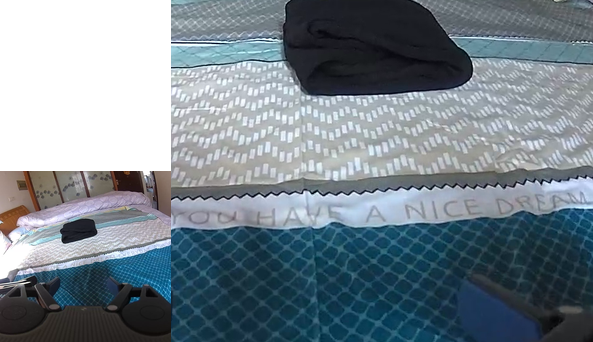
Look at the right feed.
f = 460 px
Of the white strip at (372, 211) and the folded black pants at (375, 54), which one is farther from the camera?
The folded black pants.

Camera-to-bed at (249, 122) range? Use inches.
Roughly 17.9 inches.

Identify the one closer to the camera: the point at (368, 214) or the point at (178, 91).
The point at (368, 214).

